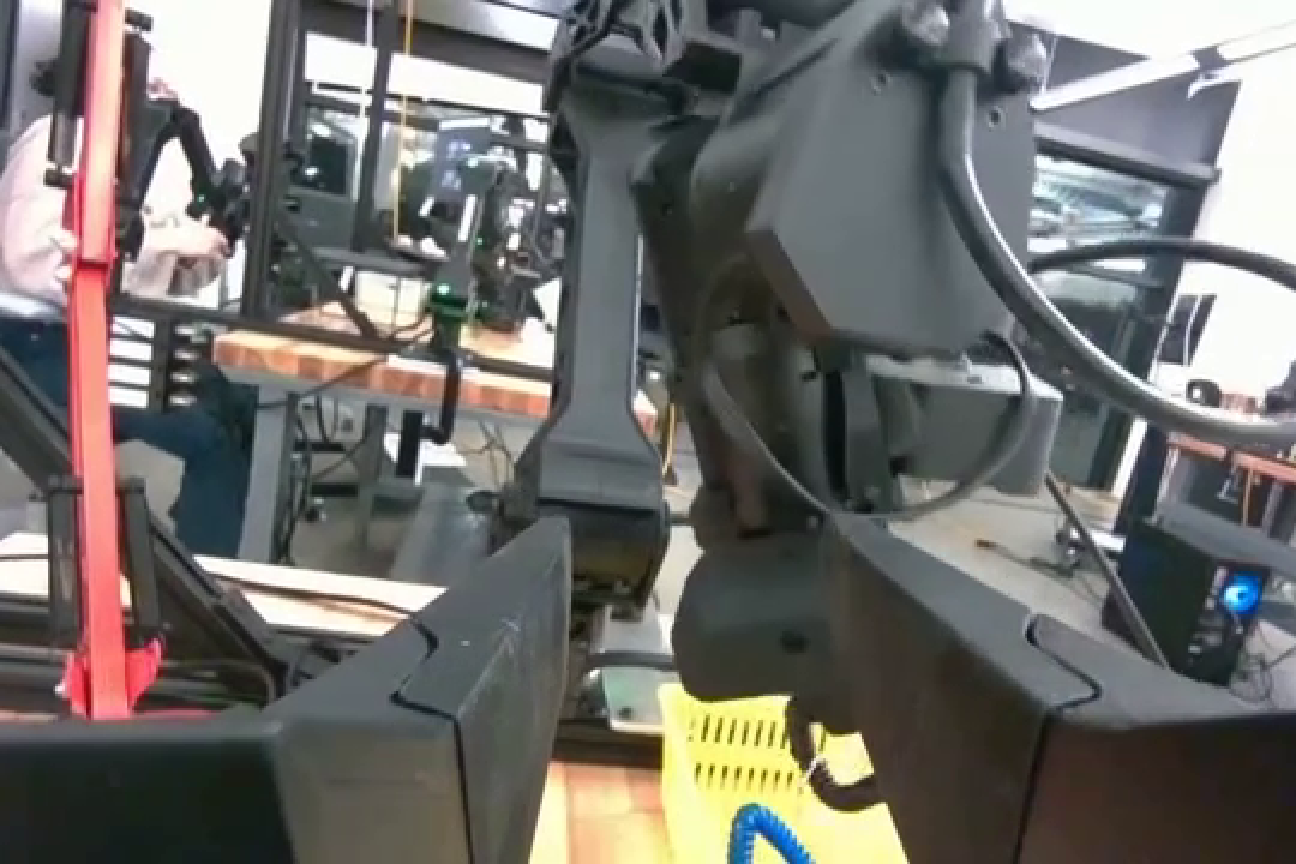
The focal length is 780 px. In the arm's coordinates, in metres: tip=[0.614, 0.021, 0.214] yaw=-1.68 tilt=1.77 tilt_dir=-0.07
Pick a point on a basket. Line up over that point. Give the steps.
Basket: pixel (730, 769)
Going straight down, the gripper lands: below the picture
Error right in the picture: about 0.065 m
Error up in the picture: about 0.253 m
Picture right, in the arm's axes = (cos(yaw), sin(yaw)) = (cos(-1.68), sin(-1.68)) = (-0.109, -0.994)
Picture up, in the arm's axes = (-sin(yaw), cos(yaw)) = (0.994, -0.109)
Move = error right * picture right + error up * picture up = 0.065 * (-0.109, -0.994) + 0.253 * (0.994, -0.109) = (0.244, -0.092) m
Target = tip + move = (0.614, 0.021) + (0.244, -0.092) = (0.858, -0.071) m
Distance to move = sqrt(0.244^2 + (-0.092)^2) = 0.261 m
Lined up before the move (within 0.02 m)? 0.261 >= 0.02, so no
